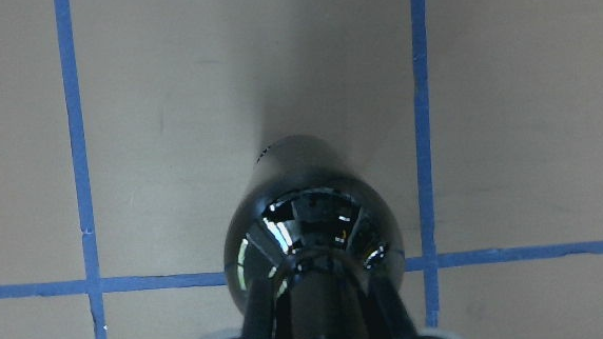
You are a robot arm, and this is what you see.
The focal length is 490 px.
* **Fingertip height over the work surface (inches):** 7.3
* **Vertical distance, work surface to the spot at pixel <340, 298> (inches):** 7.8
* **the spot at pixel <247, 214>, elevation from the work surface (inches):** 5.3
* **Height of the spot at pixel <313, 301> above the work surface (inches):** 7.8
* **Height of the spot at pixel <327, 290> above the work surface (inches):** 7.6
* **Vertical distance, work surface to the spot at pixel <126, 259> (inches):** 0.0
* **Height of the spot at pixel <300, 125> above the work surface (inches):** 0.0
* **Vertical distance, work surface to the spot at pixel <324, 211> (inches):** 5.7
